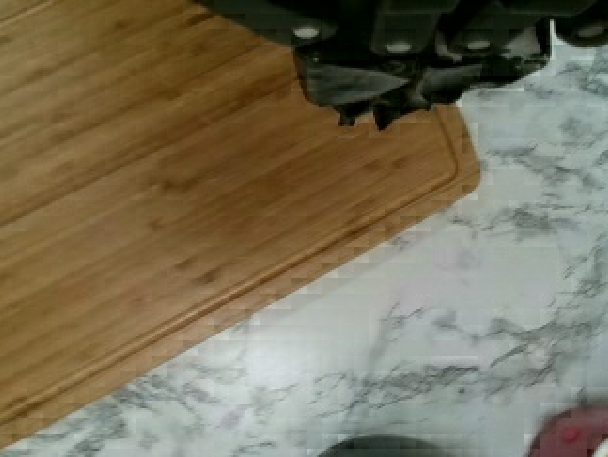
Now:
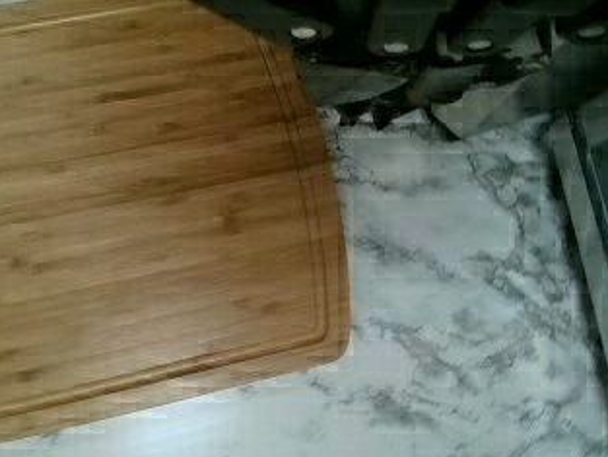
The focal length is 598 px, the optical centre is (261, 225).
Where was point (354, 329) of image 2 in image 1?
[479, 162]
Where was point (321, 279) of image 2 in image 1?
[437, 124]
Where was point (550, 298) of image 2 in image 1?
out of view
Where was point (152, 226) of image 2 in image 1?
[273, 120]
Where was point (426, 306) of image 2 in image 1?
[534, 125]
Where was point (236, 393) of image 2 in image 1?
[389, 247]
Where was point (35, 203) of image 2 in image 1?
[165, 128]
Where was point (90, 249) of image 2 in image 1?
[226, 155]
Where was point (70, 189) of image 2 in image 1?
[191, 108]
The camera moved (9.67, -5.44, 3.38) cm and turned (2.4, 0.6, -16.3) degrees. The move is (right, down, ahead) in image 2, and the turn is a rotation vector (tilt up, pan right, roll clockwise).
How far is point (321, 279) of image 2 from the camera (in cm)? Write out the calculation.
Same point in image 1: (437, 124)
Lens distortion: small
Without the rotation = (437, 124) rotated by (-2.4, -0.6, 16.3) degrees = (447, 202)
Parallax in x = 447 - 321 = 126 px
Pixels from centre = 447 - 261 = 186 px
Depth = (focal length * move right - pixels from centre * move ahead) / parallax = (598 * 9.67 - 186 * 3.38) / 126 = (5782.66 - 628.68) / 126 = 5153.98 / 126 = 40.9 cm
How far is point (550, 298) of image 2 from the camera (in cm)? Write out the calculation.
Same point in image 1: out of view, so can't triangulate
Depth by eye ~ 44.4 cm
